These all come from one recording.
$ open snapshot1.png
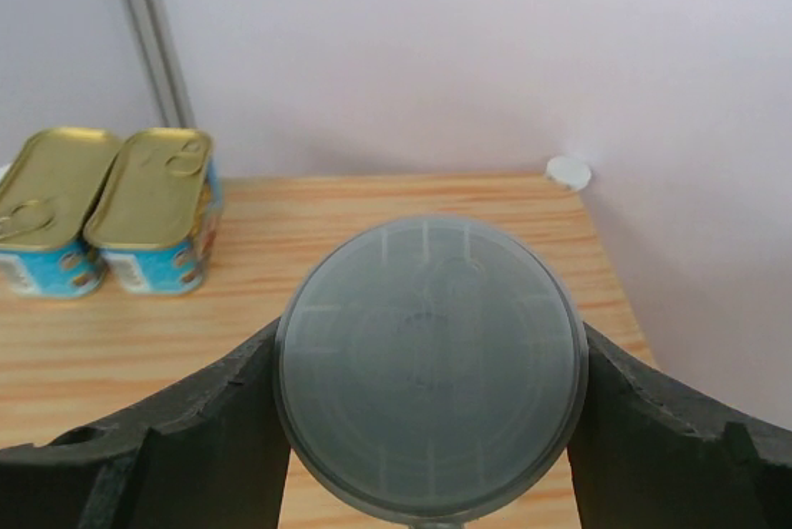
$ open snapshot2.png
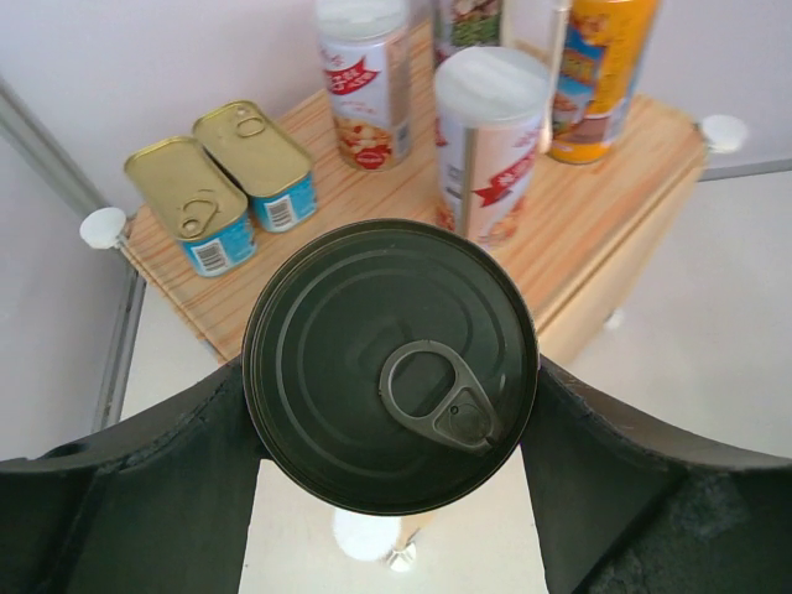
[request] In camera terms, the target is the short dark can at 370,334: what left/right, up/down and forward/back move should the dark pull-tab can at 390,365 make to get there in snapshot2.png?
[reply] Left 0.5 cm, up 0.7 cm, forward 0.2 cm.
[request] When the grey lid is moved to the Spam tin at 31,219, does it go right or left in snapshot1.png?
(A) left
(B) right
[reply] (A)
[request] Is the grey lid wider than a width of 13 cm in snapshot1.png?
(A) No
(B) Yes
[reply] (A)
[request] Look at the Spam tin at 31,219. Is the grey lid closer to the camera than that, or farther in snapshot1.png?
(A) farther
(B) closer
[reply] (B)
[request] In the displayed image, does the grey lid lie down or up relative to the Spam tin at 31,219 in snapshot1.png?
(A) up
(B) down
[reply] (B)
